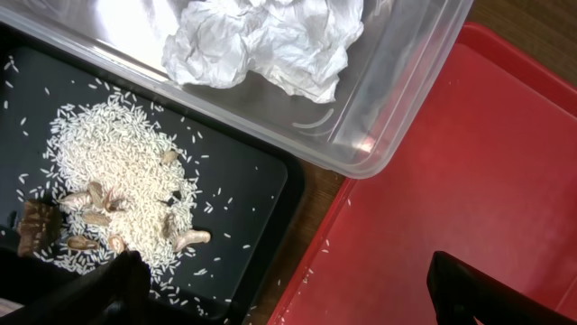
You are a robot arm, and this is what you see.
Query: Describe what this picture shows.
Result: A black tray with white rice-like grains and some brownish pieces sits beside a clear plastic container holding crumpled white paper and a red tray, all on a wooden surface.
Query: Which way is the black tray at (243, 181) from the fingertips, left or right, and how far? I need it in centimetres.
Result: Close to 4.0 cm left.
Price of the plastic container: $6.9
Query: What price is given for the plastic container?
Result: The plastic container is priced at $6.9.
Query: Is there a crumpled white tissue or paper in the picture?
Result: Yes, there is.
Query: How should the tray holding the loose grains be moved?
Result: Keep it level and move it slowly so the grains don't spill.
